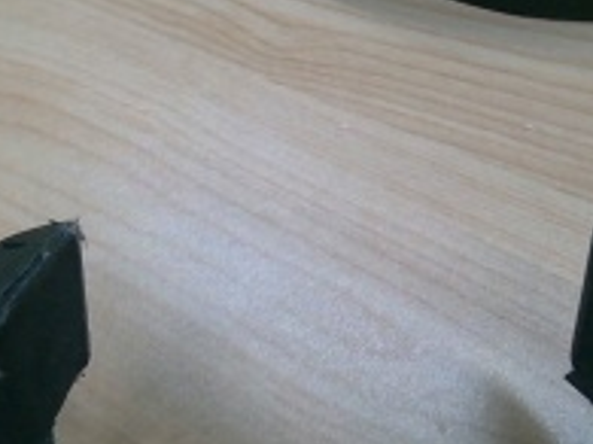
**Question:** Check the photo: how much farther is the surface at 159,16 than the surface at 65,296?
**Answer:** About 0.08 metres.

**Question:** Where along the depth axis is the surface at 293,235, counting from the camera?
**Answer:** About 0.13 metres.

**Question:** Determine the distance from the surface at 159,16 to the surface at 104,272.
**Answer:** About 0.07 metres.

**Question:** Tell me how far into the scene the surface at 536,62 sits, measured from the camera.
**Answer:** About 0.16 metres.

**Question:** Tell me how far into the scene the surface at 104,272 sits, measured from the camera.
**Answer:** About 0.12 metres.

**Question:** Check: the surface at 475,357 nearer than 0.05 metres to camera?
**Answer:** Nope.

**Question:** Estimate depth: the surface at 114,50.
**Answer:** About 0.16 metres.

